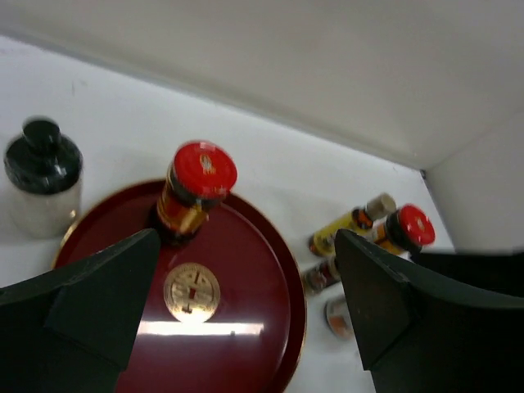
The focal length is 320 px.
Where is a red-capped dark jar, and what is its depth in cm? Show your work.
Position in the image: (201, 179)
Endpoints: (166, 178), (213, 207)
Apparent span = sqrt((213 - 166)**2 + (207 - 178)**2) = 55 px
Physical span ~ 5.5 cm
Distance = focal length * physical span / apparent span = 320 * 5.5 / 55 = 32.0 cm
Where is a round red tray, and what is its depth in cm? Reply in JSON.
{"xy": [244, 350], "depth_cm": 37.8}
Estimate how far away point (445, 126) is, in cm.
73.4
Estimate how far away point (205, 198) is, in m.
0.307
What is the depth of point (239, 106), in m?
0.614
